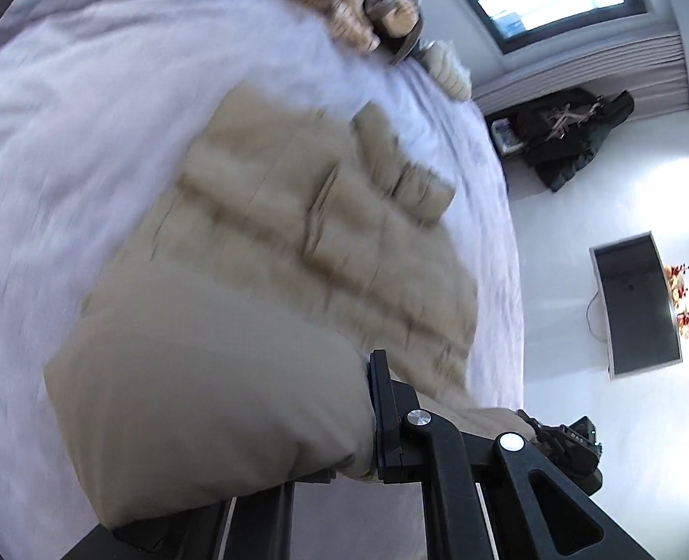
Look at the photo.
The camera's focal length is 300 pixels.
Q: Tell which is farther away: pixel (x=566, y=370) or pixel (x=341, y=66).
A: pixel (x=566, y=370)
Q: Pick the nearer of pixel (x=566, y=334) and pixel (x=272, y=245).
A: pixel (x=272, y=245)
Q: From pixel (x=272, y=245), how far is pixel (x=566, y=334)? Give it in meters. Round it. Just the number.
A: 1.8
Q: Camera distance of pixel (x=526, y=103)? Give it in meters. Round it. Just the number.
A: 1.5
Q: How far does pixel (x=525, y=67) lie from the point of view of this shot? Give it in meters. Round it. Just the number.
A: 1.3
